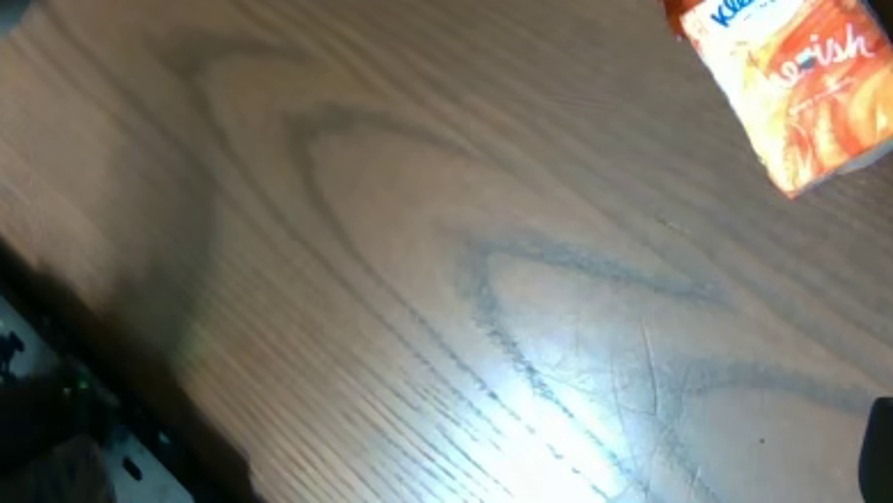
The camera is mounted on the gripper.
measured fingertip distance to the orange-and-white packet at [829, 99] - 196 millimetres
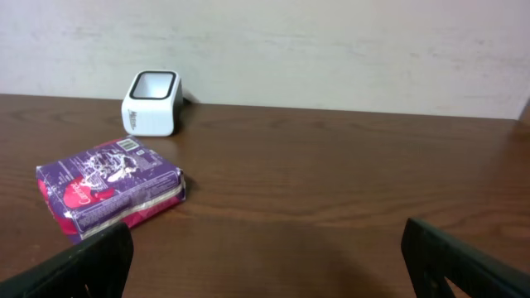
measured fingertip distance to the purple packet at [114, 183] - 242 millimetres
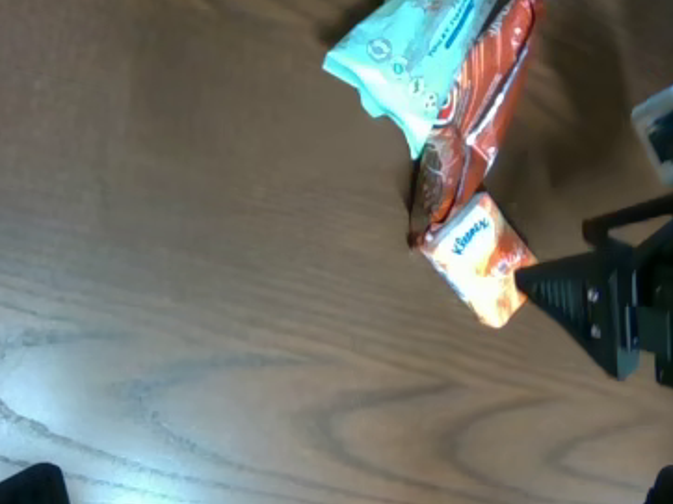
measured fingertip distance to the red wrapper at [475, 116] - 314 millimetres
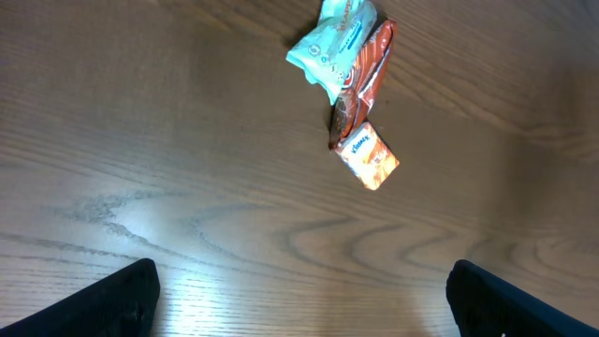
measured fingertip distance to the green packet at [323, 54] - 286 millimetres
